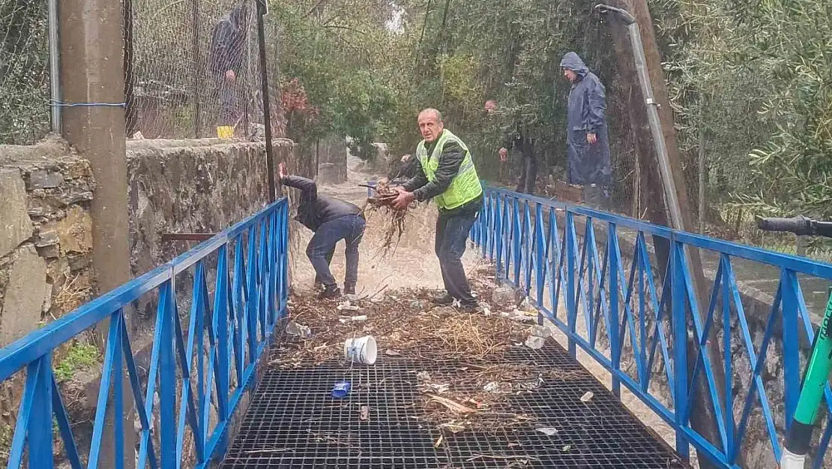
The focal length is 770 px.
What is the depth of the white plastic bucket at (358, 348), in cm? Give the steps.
Opposite edges: (343, 350), (377, 350)
Physical size ≈ 22.2 cm
Apparent size = 377 - 343 = 34 px
Depth = focal length · physical size / apparent size = 770 · 22.2 / 34 = 502.8 cm
